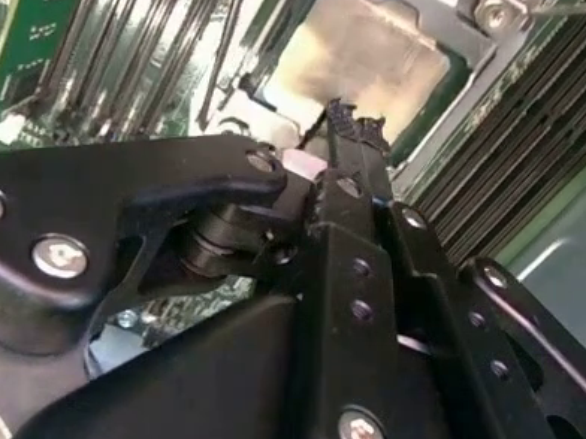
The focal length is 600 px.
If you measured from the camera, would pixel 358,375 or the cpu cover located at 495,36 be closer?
Pixel 358,375.
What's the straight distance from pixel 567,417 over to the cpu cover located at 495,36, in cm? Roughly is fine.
11 cm.
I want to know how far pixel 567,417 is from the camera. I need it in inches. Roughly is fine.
4 in.
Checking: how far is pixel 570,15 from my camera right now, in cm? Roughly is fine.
16 cm.
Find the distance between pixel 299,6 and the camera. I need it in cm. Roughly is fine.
16 cm.
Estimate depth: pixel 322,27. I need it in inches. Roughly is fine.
6 in.
